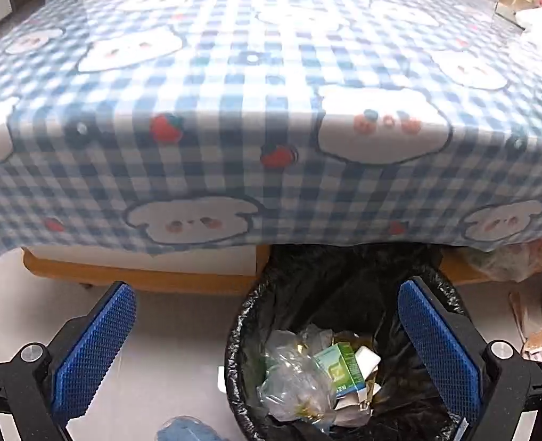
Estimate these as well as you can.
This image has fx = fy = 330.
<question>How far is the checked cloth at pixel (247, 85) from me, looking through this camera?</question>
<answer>21.6 centimetres.</answer>
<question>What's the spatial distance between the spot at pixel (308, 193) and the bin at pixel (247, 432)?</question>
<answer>22.5 centimetres.</answer>
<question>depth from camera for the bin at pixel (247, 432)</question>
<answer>26.0 centimetres.</answer>
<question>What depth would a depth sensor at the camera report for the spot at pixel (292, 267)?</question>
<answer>36.2 centimetres.</answer>
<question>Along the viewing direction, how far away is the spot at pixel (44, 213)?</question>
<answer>27.6 centimetres.</answer>
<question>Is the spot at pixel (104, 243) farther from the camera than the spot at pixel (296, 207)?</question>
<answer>Yep.</answer>
